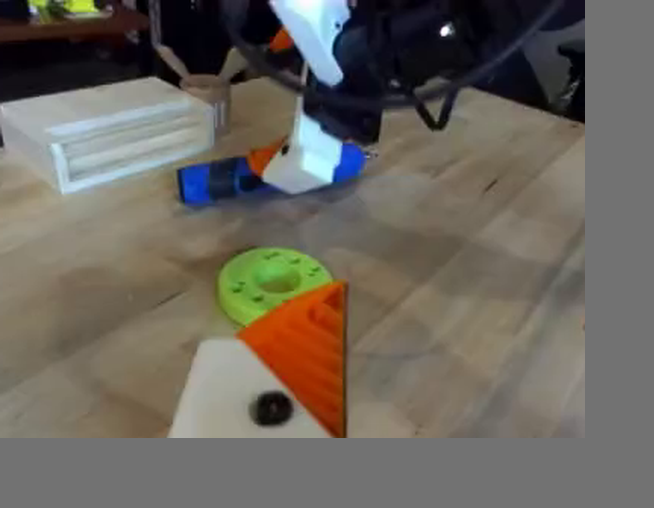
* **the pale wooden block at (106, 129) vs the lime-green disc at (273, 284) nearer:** the lime-green disc
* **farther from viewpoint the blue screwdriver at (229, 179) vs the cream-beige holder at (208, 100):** the cream-beige holder
